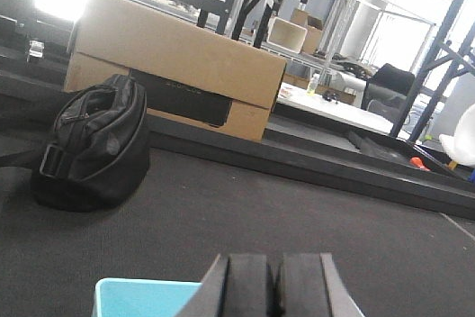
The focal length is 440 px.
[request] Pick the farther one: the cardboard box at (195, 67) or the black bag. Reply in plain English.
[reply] Of the cardboard box at (195, 67) and the black bag, the one farther from the camera is the cardboard box.
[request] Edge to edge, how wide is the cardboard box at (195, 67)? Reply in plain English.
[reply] The real width of the cardboard box at (195, 67) is roughly 0.230 meters.
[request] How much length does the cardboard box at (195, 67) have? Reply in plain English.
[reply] The physical length of the cardboard box at (195, 67) comes to roughly 0.507 meters.
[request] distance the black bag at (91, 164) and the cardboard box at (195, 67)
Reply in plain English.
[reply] The distance of the black bag at (91, 164) from the cardboard box at (195, 67) is about 0.425 meters.
